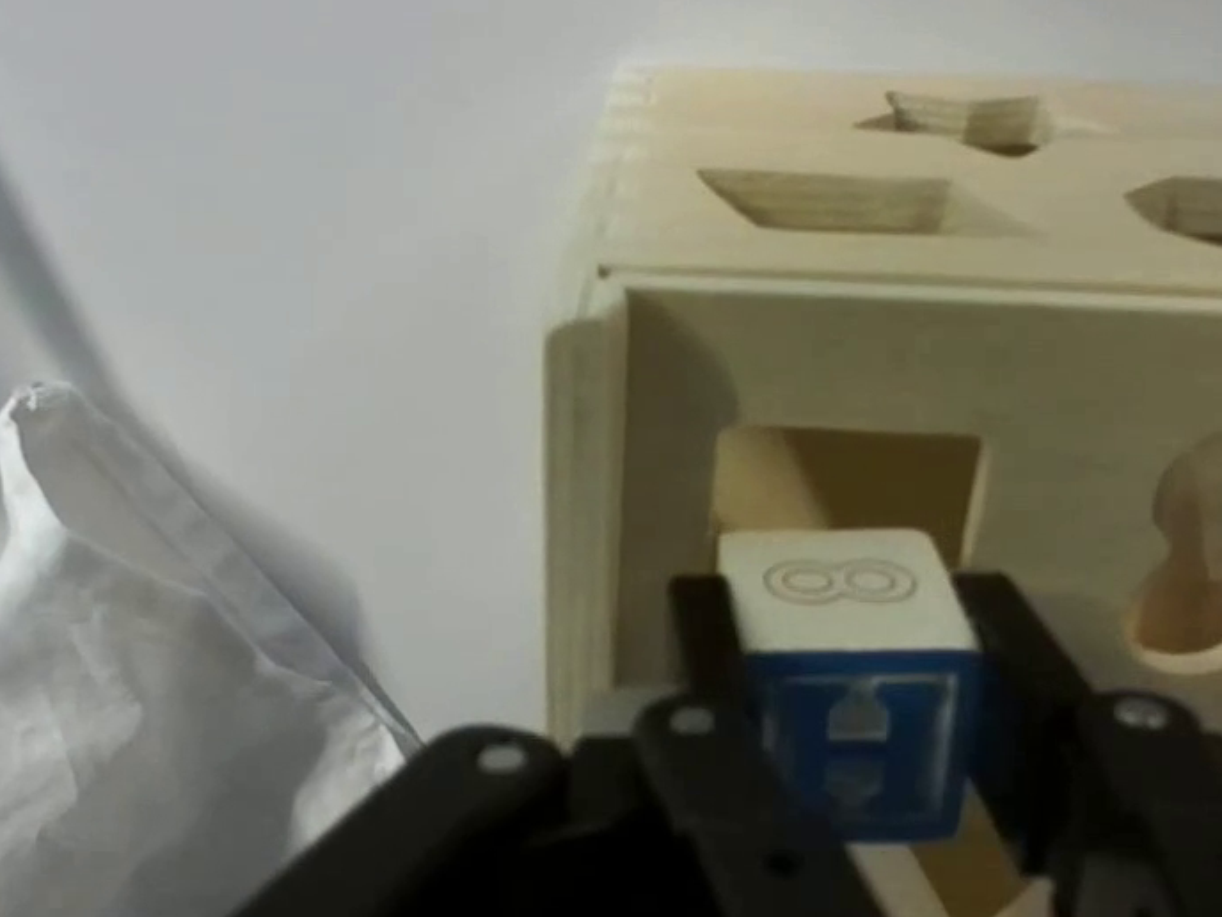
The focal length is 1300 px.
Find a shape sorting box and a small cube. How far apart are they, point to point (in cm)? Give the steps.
Shape sorting box: pixel (1110, 329), depth ≈ 16.0 cm
Small cube: pixel (851, 617), depth ≈ 15.3 cm
Difference in the image plane ≈ 4.8 cm
Depth difference = 16.0 - 15.3 = 0.7 cm
Straight-line distance = sqrt(difference in the image plane^2 + depth difference^2) = sqrt(4.8^2 + 0.7^2) = 4.9 cm
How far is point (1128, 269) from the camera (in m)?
0.167
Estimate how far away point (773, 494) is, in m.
0.193
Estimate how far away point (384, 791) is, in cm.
11.5
